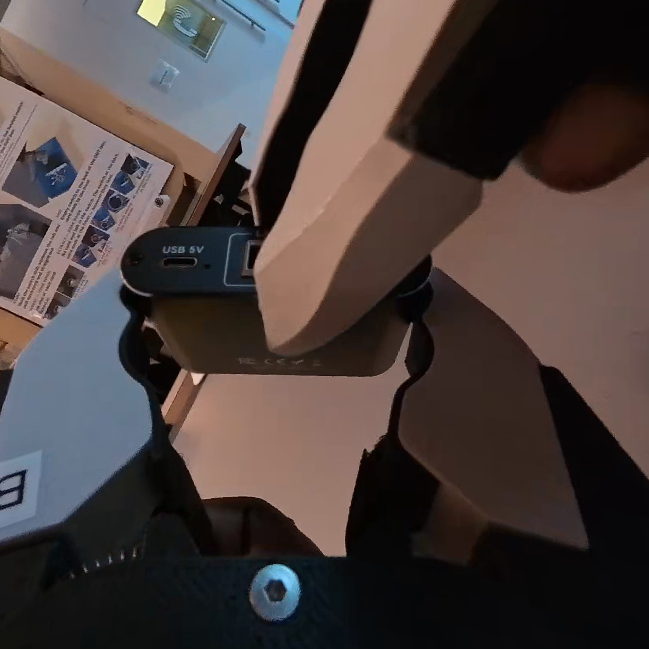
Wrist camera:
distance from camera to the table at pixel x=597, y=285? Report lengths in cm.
17.1 centimetres

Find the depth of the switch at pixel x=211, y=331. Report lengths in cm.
11.3 centimetres

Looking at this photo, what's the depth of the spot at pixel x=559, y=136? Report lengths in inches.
2.2 inches

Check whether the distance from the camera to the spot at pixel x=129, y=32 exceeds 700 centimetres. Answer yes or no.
no

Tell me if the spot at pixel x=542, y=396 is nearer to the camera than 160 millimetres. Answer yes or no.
yes

